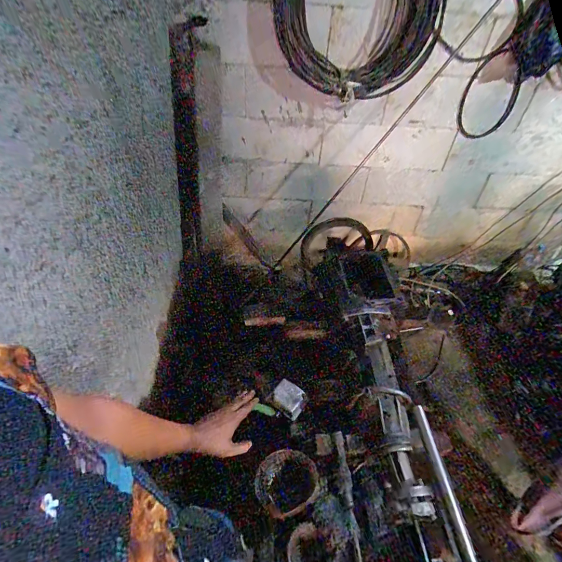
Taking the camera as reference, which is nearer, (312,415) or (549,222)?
(312,415)

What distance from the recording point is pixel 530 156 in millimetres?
1528

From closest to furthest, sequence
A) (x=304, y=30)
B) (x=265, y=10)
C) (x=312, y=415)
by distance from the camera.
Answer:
1. (x=312, y=415)
2. (x=265, y=10)
3. (x=304, y=30)

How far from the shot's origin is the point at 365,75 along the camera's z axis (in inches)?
46.14

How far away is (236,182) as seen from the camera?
163.4cm

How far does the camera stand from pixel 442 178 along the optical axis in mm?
1610

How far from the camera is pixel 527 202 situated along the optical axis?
1680 millimetres

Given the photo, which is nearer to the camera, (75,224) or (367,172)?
(75,224)

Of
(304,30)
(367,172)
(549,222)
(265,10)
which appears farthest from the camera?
(549,222)

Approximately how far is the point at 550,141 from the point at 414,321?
1.00 m

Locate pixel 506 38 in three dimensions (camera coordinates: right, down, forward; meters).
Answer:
(0.798, -0.861, 1.200)

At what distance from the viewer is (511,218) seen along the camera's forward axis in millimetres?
1742

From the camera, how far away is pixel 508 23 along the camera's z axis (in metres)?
1.16

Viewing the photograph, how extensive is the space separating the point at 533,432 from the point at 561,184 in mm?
1149

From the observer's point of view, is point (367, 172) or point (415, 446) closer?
point (415, 446)

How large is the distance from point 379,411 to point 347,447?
103 millimetres

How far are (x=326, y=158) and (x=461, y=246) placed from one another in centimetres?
92.2

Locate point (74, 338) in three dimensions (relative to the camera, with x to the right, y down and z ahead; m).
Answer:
(-0.512, 0.143, 0.837)

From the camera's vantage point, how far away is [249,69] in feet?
3.60

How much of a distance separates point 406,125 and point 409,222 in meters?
0.51

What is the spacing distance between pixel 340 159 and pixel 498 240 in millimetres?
1009

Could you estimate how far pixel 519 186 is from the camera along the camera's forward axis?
5.331 feet

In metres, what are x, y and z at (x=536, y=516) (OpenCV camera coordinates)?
(0.849, 0.782, 1.126)
